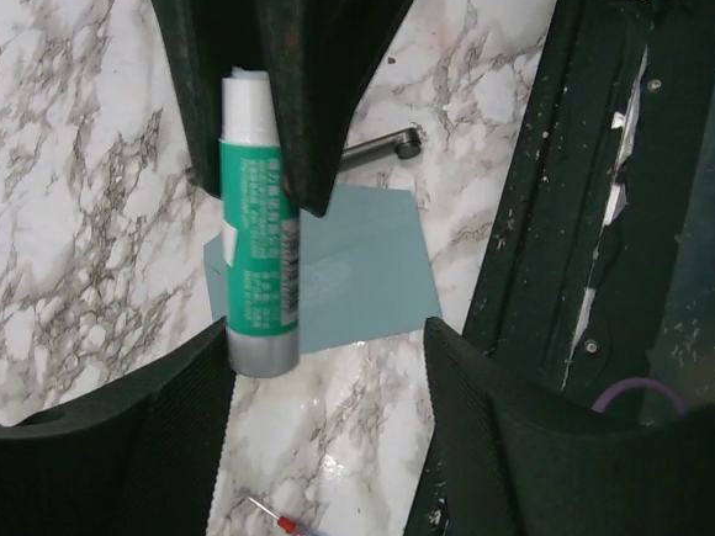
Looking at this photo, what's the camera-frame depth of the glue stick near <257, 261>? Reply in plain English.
About 12 centimetres.
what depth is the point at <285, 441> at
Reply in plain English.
Somewhere near 45 centimetres.
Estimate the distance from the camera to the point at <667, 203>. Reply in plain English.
It's 42 centimetres away.
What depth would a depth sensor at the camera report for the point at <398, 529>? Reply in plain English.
Estimated at 42 centimetres.
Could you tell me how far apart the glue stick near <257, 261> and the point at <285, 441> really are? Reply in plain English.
It's about 38 centimetres.
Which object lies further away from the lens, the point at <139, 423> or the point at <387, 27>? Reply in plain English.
The farther one is the point at <387, 27>.
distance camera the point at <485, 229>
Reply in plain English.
Estimated at 44 centimetres.
